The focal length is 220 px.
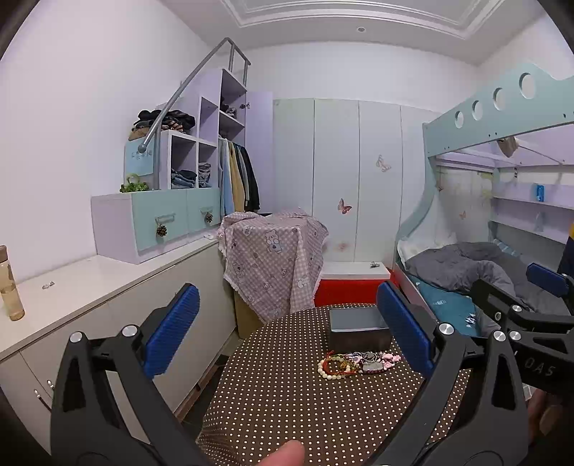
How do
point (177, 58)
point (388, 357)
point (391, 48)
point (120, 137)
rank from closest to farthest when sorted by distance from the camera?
point (388, 357) < point (120, 137) < point (177, 58) < point (391, 48)

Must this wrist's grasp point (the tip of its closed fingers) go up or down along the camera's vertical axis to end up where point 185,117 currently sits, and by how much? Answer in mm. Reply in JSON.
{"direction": "up", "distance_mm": 603}

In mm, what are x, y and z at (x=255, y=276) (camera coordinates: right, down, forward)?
(-193, 325, 1282)

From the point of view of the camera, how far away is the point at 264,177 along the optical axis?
1.86 m

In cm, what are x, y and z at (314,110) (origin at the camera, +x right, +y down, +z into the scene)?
(23.4, -98.4, 178.1)

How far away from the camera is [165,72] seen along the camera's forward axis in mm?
1134

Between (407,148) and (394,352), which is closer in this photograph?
(394,352)

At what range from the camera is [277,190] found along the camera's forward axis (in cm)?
193.3

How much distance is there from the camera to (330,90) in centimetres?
173.4

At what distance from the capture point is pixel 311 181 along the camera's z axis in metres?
1.88

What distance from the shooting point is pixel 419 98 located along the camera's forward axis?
1.59 metres

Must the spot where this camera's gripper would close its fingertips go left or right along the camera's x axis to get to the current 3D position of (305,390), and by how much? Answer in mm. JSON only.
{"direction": "right", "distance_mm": 31}

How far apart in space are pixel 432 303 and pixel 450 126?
47.34 inches

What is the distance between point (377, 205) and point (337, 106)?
94.1 centimetres

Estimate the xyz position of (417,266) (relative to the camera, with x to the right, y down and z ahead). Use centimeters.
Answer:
(95.7, 32.7, 142.8)

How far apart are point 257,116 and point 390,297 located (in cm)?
196.5

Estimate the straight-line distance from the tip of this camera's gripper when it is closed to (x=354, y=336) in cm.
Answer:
36.6

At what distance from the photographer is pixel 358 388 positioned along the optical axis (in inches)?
12.11

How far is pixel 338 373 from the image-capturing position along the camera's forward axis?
0.35m

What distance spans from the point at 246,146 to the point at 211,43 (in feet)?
4.10

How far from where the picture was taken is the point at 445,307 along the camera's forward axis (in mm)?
947

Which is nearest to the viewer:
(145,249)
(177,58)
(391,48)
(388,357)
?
(388,357)

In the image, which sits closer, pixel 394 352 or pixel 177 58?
pixel 394 352

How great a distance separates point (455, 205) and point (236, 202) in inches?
76.93

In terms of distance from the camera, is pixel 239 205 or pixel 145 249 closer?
pixel 145 249

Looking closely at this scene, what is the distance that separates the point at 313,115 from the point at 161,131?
1.33 metres

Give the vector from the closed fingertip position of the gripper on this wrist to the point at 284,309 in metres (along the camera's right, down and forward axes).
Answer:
(-0.021, 0.481, 1.112)
